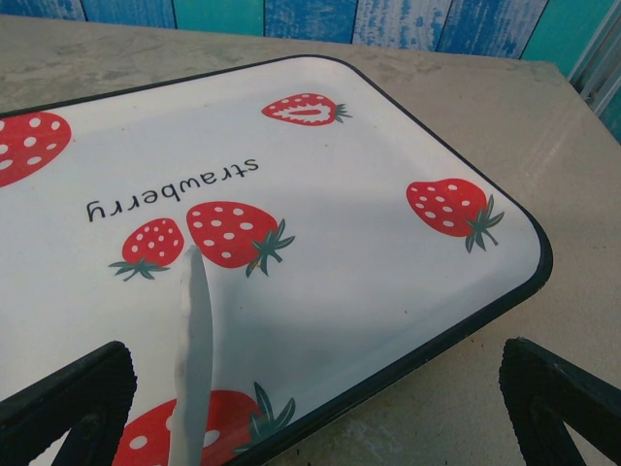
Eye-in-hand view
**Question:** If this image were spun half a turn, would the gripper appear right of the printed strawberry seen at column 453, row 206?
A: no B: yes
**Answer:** B

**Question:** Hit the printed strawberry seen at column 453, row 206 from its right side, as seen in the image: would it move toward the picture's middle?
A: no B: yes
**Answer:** B

